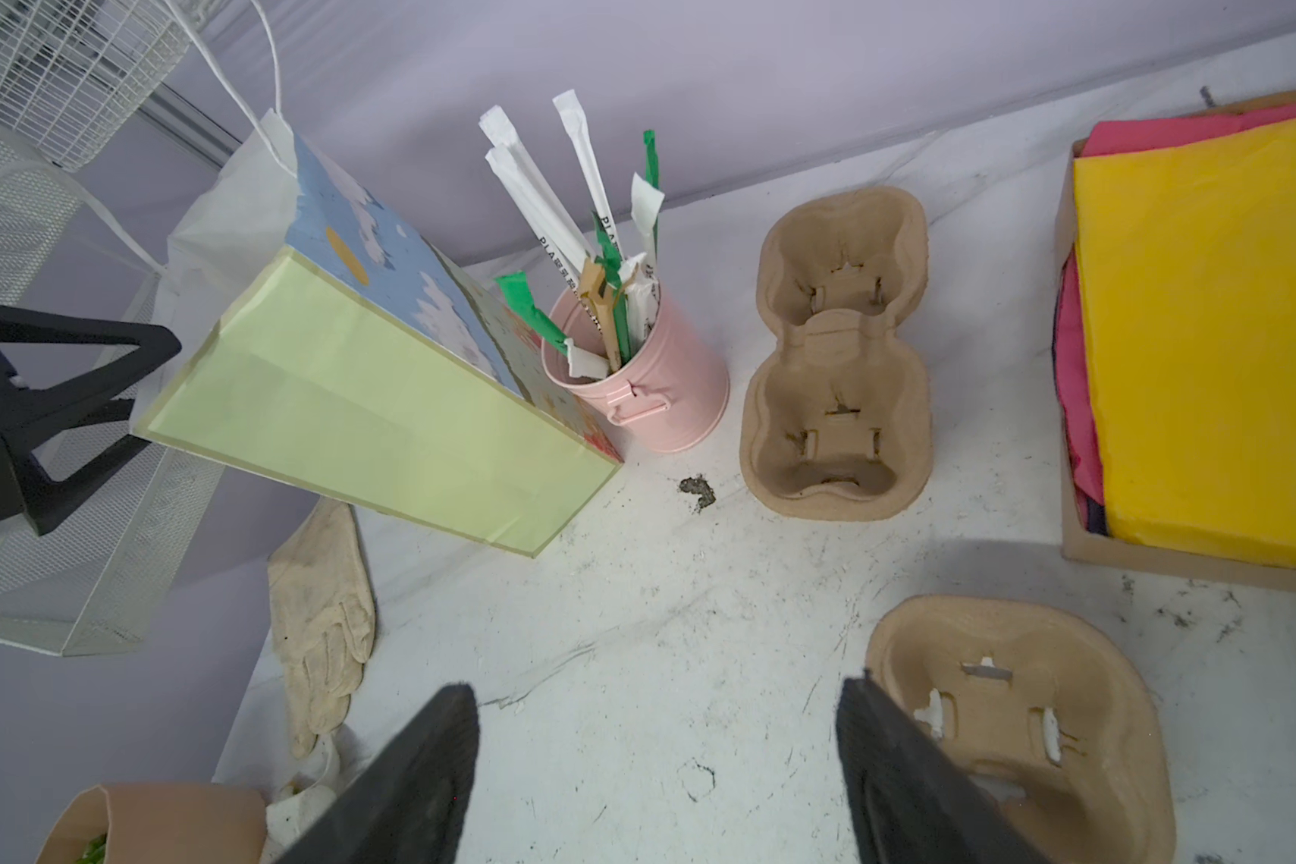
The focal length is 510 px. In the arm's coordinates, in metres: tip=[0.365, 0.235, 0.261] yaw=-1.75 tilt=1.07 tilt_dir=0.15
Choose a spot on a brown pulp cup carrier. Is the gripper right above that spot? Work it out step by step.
Brown pulp cup carrier: pixel (839, 419)
Spot straight below the gripper: (872, 716)
Gap right in the image ≈ 0.015 m (as if seen from straight overhead; perspective puts the point's pixel left of the landing spot)
Gap up in the image ≈ 0.158 m
Image right, in the arm's axes = (cos(yaw), sin(yaw)) = (cos(-1.75), sin(-1.75)) = (-0.178, -0.984)
Image up, in the arm's axes = (-sin(yaw), cos(yaw)) = (0.984, -0.178)
Move = gap right × image right + gap up × image up = 0.015 × (-0.178, -0.984) + 0.158 × (0.984, -0.178) = (0.153, -0.043) m
Goal = tip + move = (0.365, 0.235) + (0.153, -0.043) = (0.518, 0.192) m
Distance to move = √(0.153² + (-0.043)²) = 0.159 m
Lined up (within 0.02 m)? 0.159 ≥ 0.02, so no
